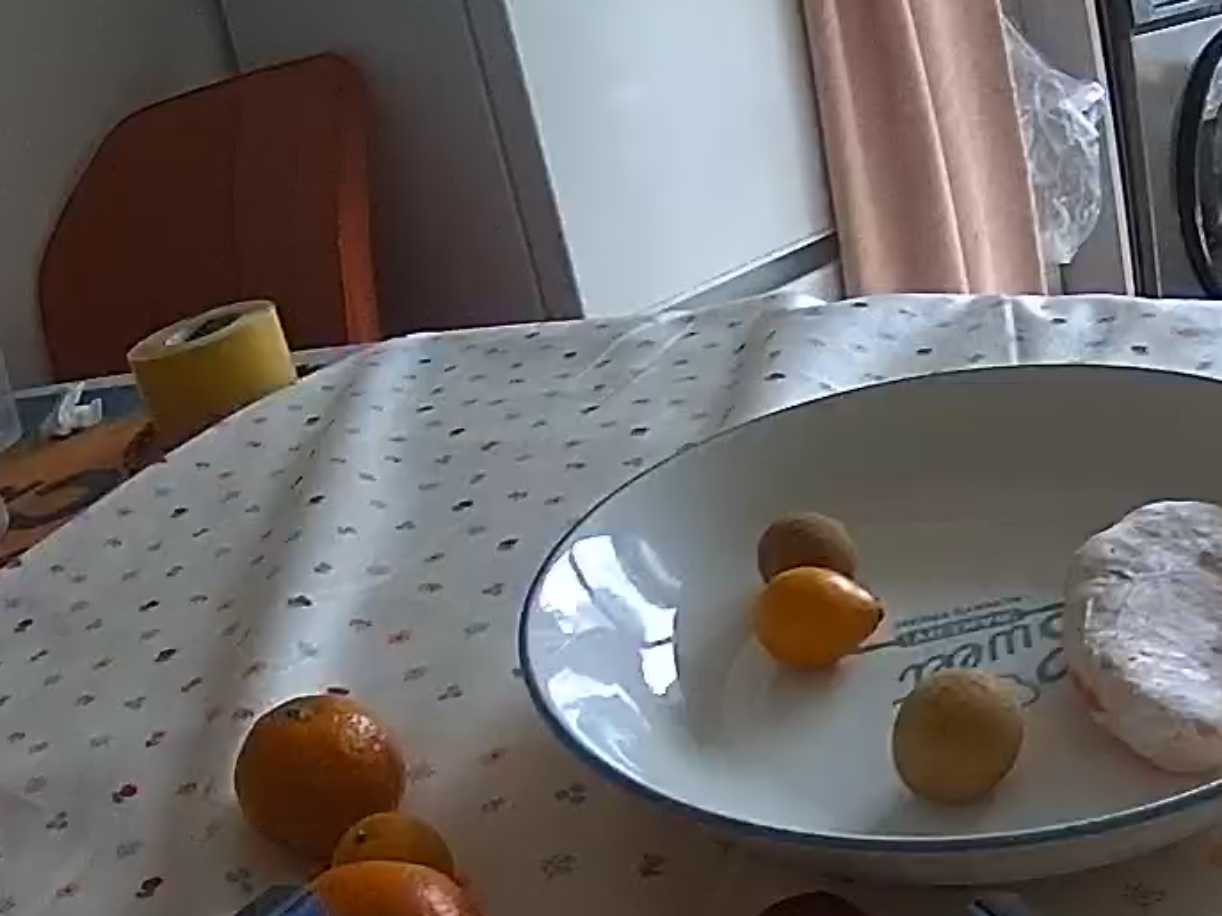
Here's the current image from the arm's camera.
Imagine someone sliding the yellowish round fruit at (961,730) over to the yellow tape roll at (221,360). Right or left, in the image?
Left
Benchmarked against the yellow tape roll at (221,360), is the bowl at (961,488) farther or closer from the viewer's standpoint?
Closer
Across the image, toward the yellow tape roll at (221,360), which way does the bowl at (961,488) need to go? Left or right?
Left
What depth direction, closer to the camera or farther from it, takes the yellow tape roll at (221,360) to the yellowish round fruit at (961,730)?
Closer
